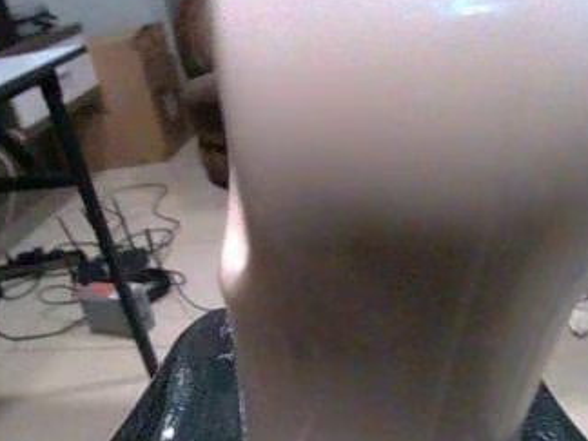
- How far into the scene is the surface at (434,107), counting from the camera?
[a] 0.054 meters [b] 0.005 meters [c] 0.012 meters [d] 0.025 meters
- [a] 0.054 meters
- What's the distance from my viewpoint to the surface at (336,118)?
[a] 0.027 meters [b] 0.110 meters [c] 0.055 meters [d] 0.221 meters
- [c] 0.055 meters
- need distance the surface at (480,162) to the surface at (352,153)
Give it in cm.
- 0.9 centimeters.
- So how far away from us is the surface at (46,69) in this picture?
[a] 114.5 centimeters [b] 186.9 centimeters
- [a] 114.5 centimeters
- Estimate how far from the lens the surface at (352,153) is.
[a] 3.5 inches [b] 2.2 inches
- [b] 2.2 inches
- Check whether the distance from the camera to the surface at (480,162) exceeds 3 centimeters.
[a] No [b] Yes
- [b] Yes
